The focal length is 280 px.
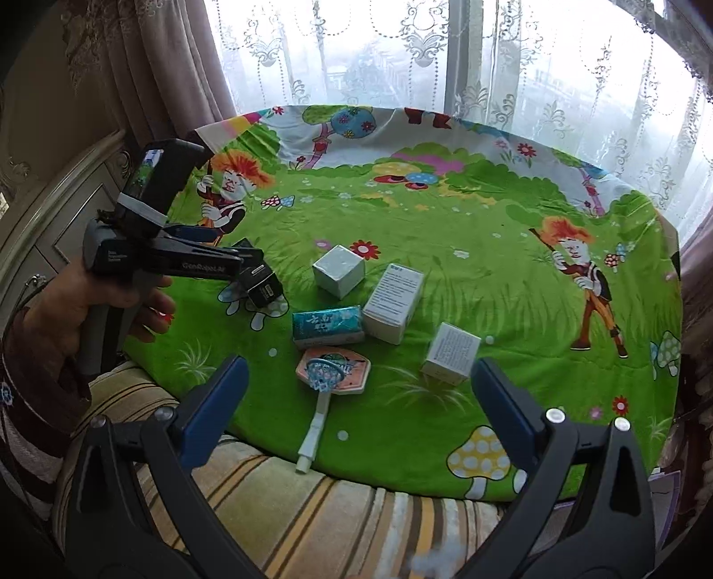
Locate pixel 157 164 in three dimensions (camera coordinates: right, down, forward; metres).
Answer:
(-0.146, -0.081, 0.144)

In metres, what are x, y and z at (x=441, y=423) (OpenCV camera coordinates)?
(0.075, 0.137, 0.222)

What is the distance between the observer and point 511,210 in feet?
1.319

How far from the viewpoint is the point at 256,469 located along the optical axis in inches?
6.96

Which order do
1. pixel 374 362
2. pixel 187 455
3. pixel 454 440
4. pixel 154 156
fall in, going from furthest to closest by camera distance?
pixel 374 362 > pixel 454 440 > pixel 154 156 > pixel 187 455

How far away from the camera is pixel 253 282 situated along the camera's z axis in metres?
0.284

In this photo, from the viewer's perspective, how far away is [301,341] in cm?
25.9

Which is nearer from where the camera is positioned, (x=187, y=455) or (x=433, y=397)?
(x=187, y=455)

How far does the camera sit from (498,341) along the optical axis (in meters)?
0.266

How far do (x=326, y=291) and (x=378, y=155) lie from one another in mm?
341

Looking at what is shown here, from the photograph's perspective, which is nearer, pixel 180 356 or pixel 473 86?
pixel 180 356

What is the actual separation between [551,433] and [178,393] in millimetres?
336

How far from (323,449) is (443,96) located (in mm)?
722

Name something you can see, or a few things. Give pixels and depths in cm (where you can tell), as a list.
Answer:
- striped cushion [339, 512]
- cabinet [49, 223]
- cloth [490, 250]: 34.8 cm
- toy basketball hoop [332, 372]

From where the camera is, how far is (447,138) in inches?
19.96

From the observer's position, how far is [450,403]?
23.3 cm

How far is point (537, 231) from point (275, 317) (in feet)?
1.330

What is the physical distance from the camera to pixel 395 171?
480 mm
